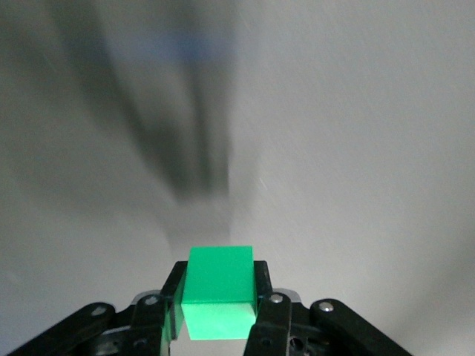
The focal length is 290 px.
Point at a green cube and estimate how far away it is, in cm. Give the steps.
Location: (217, 291)
Opposite edges: (218, 246), (218, 340)
Span in the image = 340 - 246 = 94 px
Physical span: about 4.6 cm
Distance = focal length * physical span / span in the image = 290 * 4.6 / 94 = 14.2 cm
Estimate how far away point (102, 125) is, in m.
0.149
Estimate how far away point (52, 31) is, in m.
0.121
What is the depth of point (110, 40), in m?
0.125
